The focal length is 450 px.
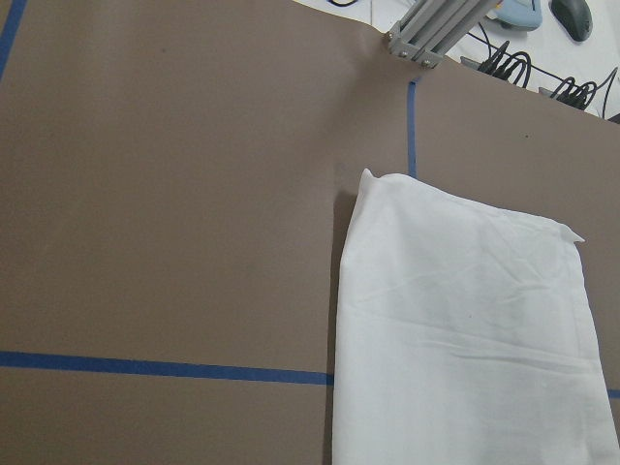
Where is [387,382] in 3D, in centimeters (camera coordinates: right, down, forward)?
(6.9, 13.3, 40.7)

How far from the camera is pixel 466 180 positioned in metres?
0.532

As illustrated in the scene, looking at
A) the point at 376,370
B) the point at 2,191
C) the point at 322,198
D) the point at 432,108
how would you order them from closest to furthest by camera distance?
1. the point at 2,191
2. the point at 376,370
3. the point at 322,198
4. the point at 432,108

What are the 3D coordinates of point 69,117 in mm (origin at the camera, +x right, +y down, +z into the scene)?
(-197, -96, 367)

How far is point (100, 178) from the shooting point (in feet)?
1.189

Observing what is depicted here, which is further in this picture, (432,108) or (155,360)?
(432,108)

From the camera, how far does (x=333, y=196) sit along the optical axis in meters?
0.449

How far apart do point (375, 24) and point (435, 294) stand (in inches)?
17.99

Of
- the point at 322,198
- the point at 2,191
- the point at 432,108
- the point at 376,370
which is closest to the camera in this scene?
the point at 2,191

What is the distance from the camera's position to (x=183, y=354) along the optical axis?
34.9cm

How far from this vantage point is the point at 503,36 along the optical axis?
0.816 meters

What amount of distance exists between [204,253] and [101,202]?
0.090 meters

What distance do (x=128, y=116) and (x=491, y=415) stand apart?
439mm

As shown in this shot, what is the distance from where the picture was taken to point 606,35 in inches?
38.29

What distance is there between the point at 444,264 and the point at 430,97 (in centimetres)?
21.1

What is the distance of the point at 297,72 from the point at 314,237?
0.181 m

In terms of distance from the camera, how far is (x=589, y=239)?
590 mm

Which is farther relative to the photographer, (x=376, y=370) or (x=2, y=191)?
(x=376, y=370)

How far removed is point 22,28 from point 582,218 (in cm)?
65.9

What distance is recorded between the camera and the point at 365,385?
398 mm

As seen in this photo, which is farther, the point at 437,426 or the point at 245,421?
the point at 437,426

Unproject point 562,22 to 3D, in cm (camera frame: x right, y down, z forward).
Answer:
(51.4, -43.3, 91.4)

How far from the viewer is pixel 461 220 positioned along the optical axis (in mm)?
498
